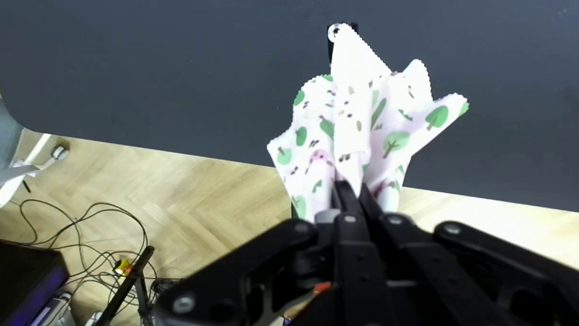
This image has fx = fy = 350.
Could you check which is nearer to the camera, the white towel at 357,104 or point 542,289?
Point 542,289.
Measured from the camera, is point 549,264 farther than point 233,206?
No.
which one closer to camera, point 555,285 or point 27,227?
Point 555,285.
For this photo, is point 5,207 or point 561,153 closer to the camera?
Point 561,153.
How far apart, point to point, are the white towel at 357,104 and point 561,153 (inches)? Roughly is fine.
About 25 inches.
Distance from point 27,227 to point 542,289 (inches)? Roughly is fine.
About 101 inches.
